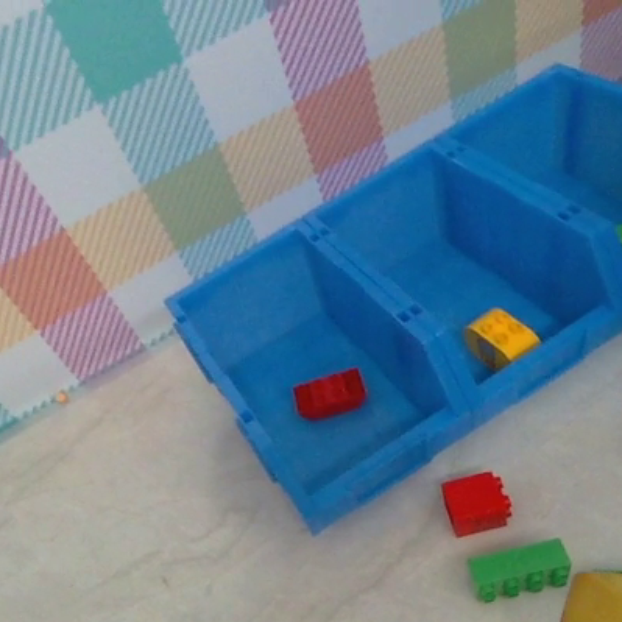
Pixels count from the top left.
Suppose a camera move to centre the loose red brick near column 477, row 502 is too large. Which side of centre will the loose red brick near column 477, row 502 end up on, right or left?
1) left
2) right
1
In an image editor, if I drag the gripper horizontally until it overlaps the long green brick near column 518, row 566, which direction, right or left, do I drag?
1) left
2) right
2
